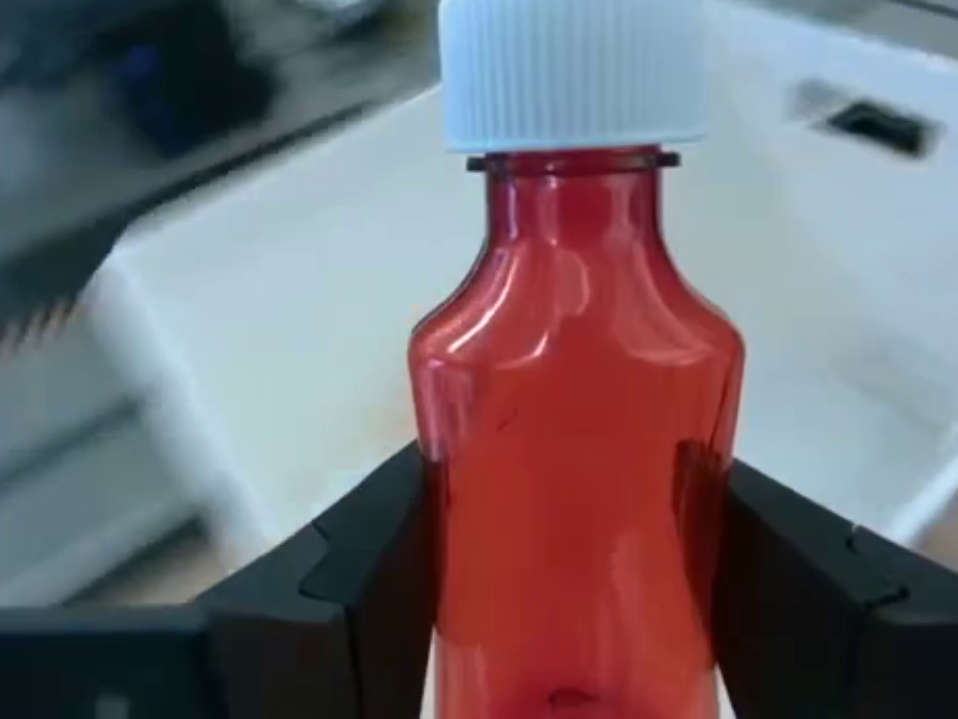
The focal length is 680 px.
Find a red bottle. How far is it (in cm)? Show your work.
Pixel: (572, 429)
Endpoints: (410, 344), (742, 344)
Size in the image = 742 − 410 = 332 px
Physical size ≈ 4.3 cm
Depth = focal length × physical size / size in the image = 680 × 4.3 / 332 = 8.8 cm
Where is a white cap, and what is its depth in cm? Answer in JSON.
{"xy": [570, 55], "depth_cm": 7.5}
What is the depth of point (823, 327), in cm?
46.2
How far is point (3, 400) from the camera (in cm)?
157.9
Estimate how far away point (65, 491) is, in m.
1.434
